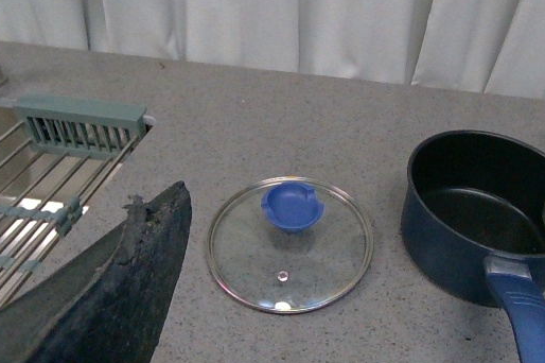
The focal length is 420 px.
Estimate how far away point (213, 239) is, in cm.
43.0
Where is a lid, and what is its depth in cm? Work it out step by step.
Location: (279, 270)
Edges: (207, 245), (372, 245)
Size in the image = 372 − 207 = 165 px
Physical size ≈ 16.6 cm
Distance = focal length × physical size ÷ size in the image = 420 × 16.6 ÷ 165 = 42.3 cm
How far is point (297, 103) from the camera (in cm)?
65.9
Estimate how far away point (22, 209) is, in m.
0.53
